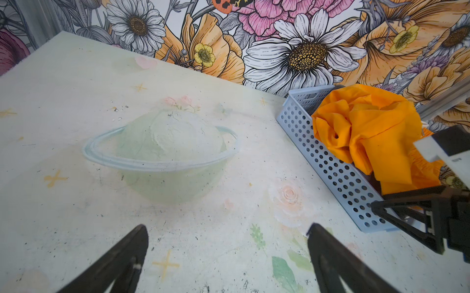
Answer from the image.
Which side of the image has the pale blue perforated basket near (353, 191) in it, right or left? -> Right
If this photo were flipped vertically, which side would the pale blue perforated basket near (353, 191) be on, left or right? -> Right
Say someone nudges the cloth near (366, 124) straight toward the middle of the picture. Would it slide right or left? -> Left
